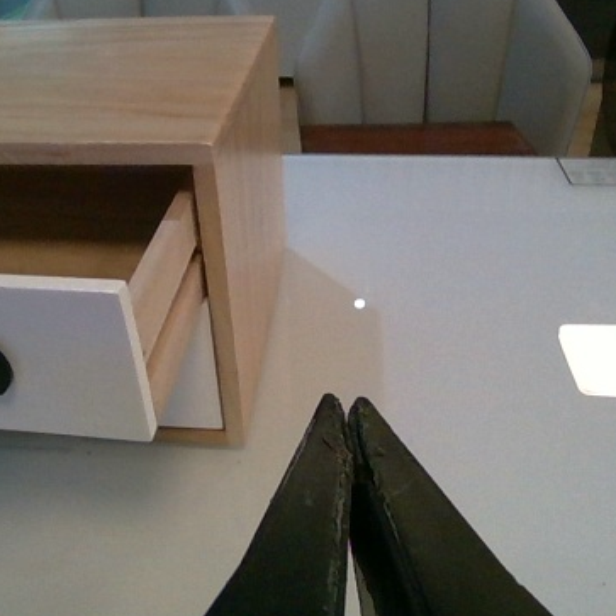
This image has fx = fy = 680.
Q1. Does the TCP fall short of the drawer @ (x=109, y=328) after 7.1 centimetres along its heading?
A1. yep

Q2. does the gripper's pointing line pass within 4.5 centimetres of the drawer
A2. nope

